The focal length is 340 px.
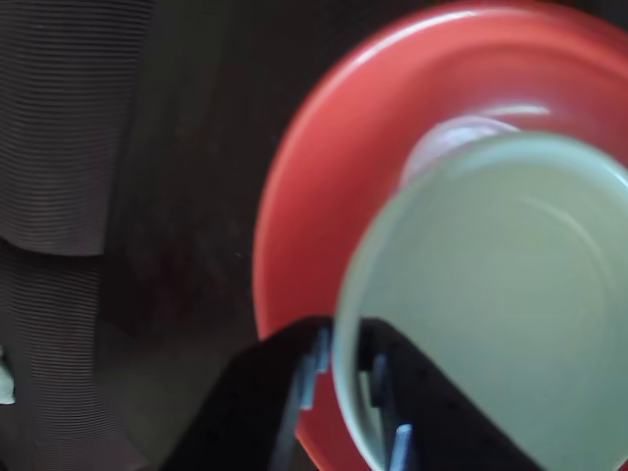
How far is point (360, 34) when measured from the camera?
0.180m

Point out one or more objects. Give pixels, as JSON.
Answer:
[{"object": "red bowl", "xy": [324, 196]}, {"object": "white bowl", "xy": [500, 305]}]
